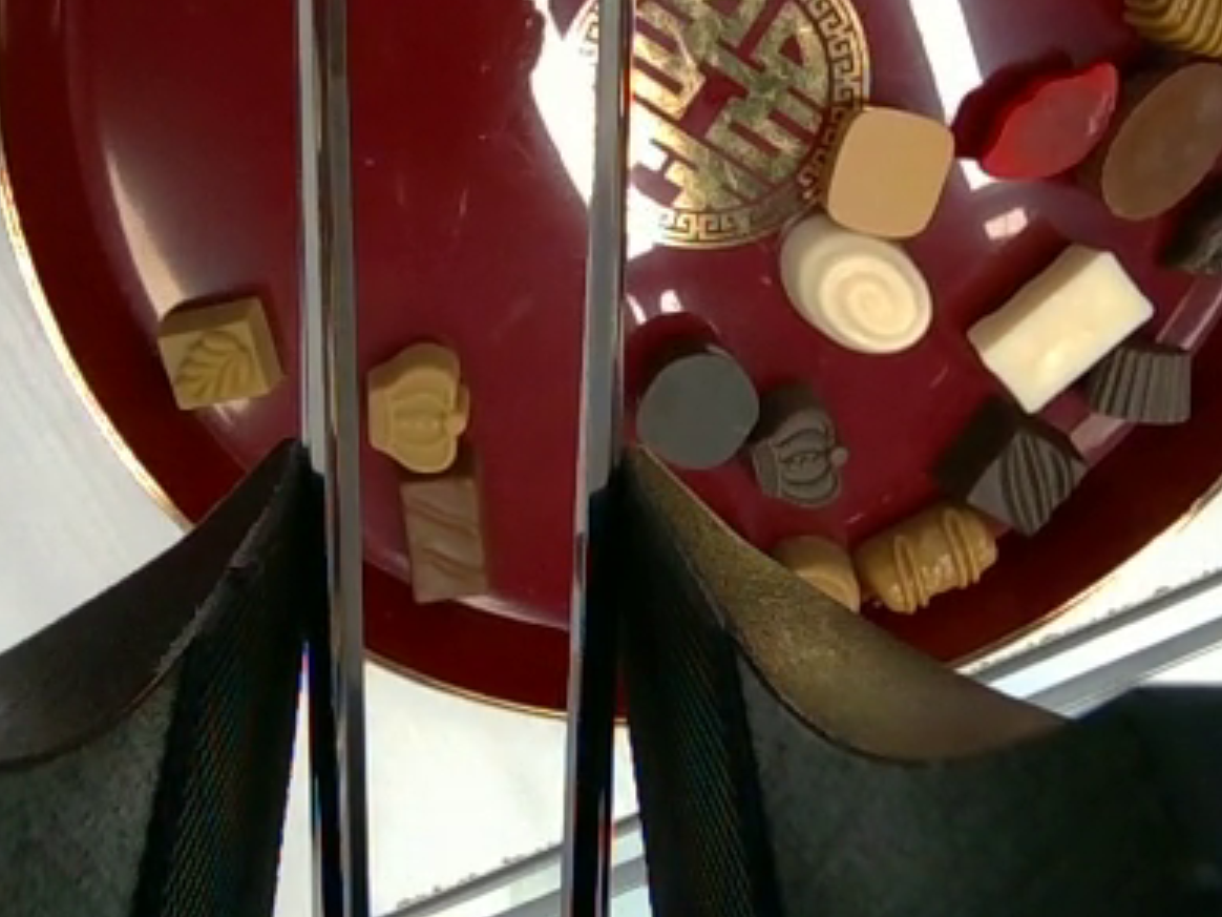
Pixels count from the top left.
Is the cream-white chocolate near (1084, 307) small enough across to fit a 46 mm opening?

Yes.

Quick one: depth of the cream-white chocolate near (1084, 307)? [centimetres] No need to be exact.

About 28 cm.

